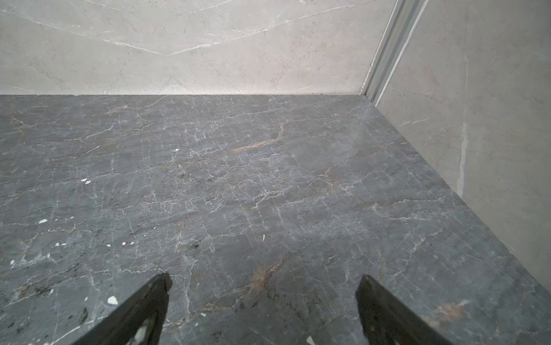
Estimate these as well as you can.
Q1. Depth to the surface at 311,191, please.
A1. I'd estimate 24.3cm.

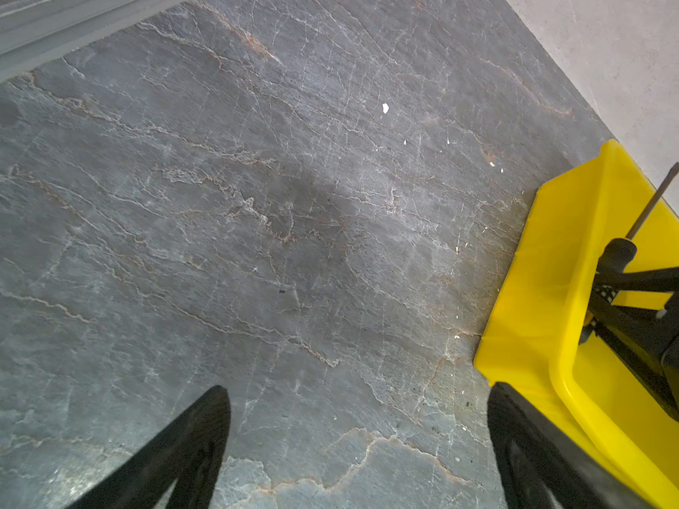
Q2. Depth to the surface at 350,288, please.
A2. I'd estimate 20.1cm.

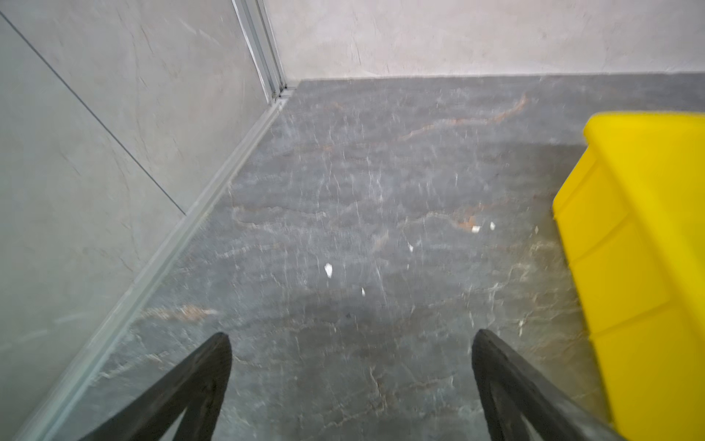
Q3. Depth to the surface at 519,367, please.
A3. I'd estimate 7.2cm.

